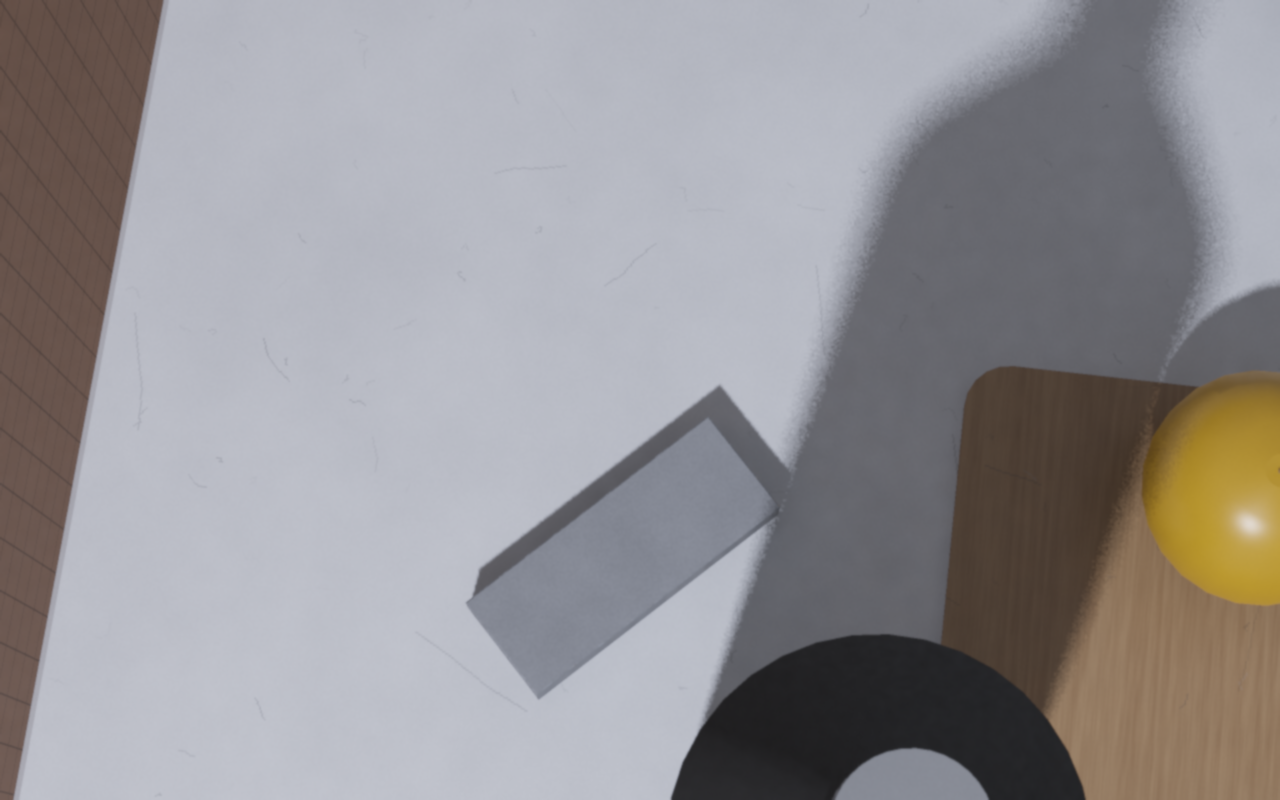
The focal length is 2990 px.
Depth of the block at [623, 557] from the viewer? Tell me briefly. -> It's roughly 84.4 centimetres from the lens.
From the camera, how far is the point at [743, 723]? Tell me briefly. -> The camera is 60.7 centimetres from the point at [743, 723].
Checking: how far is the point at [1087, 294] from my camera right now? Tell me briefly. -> Around 87.5 centimetres.
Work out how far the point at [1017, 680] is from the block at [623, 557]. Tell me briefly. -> It's about 11.8 centimetres.
